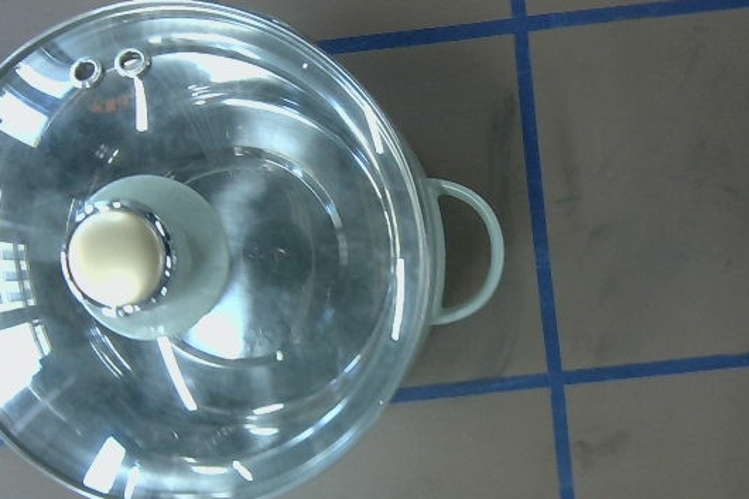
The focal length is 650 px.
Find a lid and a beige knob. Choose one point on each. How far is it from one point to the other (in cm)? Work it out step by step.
Lid: at (209, 262), depth ≈ 27.5 cm
Beige knob: at (116, 252), depth ≈ 24.9 cm
Difference in the image plane ≈ 2.6 cm
Depth difference = 27.5 - 24.9 = 2.6 cm
Straight-line distance = sqrt(difference in the image plane^2 + depth difference^2) = sqrt(2.6^2 + 2.6^2) = 3.7 cm
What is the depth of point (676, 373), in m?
0.442
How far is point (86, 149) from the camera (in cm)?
35.3
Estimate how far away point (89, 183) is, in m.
0.369
